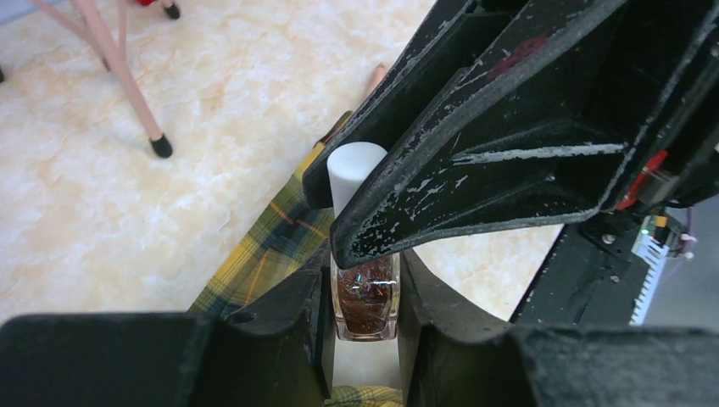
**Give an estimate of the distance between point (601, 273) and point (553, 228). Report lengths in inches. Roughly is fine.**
3

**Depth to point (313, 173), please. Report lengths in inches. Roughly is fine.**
4

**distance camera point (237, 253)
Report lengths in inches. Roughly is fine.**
14

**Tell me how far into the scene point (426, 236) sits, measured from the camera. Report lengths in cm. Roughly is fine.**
10

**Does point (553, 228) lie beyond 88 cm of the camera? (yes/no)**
No.

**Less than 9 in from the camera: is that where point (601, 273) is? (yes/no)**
No.

